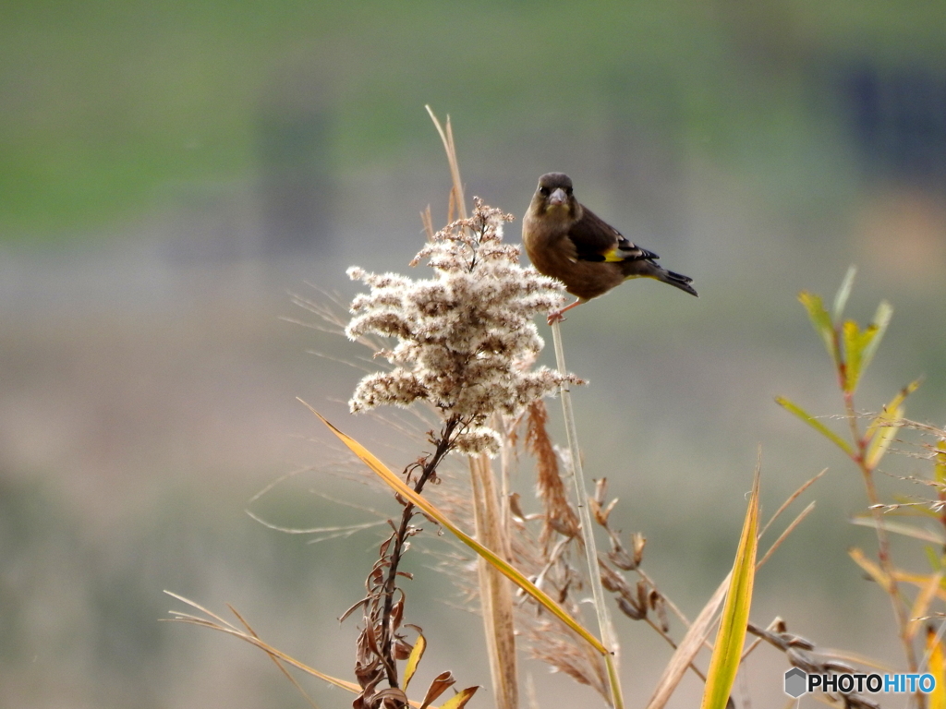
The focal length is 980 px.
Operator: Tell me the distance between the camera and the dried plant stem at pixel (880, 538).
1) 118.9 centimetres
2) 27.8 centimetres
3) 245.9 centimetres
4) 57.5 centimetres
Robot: 4
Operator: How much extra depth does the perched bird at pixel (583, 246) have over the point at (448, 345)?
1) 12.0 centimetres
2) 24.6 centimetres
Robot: 2
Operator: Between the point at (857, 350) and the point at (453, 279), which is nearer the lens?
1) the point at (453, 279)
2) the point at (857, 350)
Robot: 1
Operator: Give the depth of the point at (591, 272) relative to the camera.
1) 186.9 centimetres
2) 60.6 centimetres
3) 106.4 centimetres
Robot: 2
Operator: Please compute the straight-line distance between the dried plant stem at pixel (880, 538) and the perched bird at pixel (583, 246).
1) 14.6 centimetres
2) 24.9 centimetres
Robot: 2
